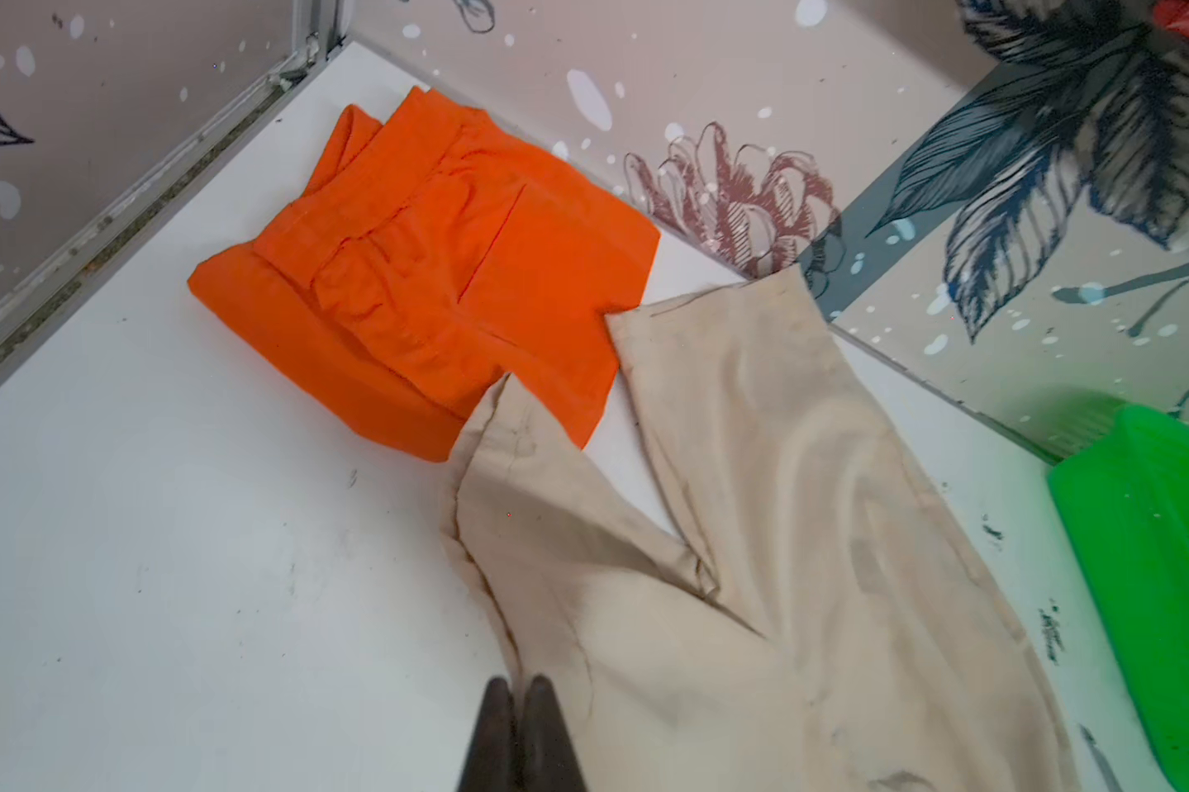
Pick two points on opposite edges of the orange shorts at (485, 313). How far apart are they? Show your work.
Real size ≈ 26.3 cm
Edges: (305, 191), (606, 396)
Size in pixels = √((606 − 305)² + (396 − 191)²) = 364 px
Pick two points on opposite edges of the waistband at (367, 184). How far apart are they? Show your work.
Real size ≈ 4.7 cm
Edges: (349, 164), (394, 213)
Size in pixels = √((394 − 349)² + (213 − 164)²) = 67 px
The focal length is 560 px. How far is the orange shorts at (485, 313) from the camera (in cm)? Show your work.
Distance = focal length × real size ÷ size in pixels = 560 × 26.3 ÷ 364 = 40.5 cm
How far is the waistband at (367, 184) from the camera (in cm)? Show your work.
Distance = focal length × real size ÷ size in pixels = 560 × 4.7 ÷ 67 = 39.3 cm
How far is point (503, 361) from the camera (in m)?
0.39
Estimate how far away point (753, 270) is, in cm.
64.3
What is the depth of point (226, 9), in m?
0.45
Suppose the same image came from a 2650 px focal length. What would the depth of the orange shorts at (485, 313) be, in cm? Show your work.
Distance = focal length × real size ÷ size in pixels = 2650 × 26.3 ÷ 364 = 191.5 cm
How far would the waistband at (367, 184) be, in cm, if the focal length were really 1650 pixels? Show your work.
Distance = focal length × real size ÷ size in pixels = 1650 × 4.7 ÷ 67 = 115.7 cm
